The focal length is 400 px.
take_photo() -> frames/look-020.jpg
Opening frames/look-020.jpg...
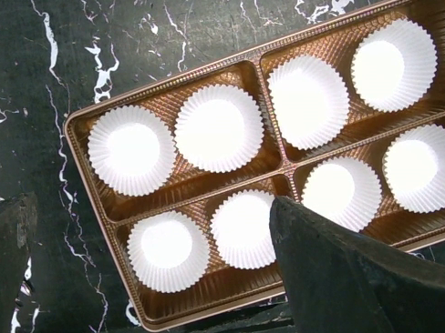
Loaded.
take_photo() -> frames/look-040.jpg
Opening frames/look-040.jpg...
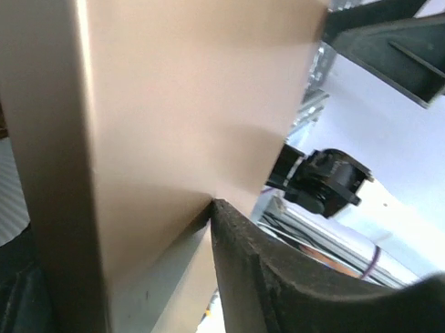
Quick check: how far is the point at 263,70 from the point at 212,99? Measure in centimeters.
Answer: Roughly 6.0 cm in a straight line.
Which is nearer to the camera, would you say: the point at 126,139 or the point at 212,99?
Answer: Going with the point at 126,139.
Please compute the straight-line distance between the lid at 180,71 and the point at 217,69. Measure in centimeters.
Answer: Approximately 2.5 cm.
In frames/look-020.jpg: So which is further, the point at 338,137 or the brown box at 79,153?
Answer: My answer is the point at 338,137.
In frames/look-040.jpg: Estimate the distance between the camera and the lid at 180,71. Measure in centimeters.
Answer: I'd estimate 8.0 cm.
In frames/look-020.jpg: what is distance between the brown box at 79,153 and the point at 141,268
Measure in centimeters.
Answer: It's about 11.7 cm.
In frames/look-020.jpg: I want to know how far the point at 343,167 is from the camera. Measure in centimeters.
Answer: The depth is 36.0 cm.
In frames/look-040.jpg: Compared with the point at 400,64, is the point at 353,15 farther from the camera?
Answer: yes
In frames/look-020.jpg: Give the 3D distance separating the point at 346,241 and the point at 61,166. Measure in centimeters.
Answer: I get 31.0 cm.
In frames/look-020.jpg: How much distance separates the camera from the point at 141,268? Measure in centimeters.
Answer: Somewhere near 34.7 cm.
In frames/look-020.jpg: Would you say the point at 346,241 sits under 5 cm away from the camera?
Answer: no
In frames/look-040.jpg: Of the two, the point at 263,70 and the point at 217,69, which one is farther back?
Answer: Farther: the point at 263,70
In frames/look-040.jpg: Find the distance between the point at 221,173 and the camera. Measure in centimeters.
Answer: I'd say 14.2 cm.
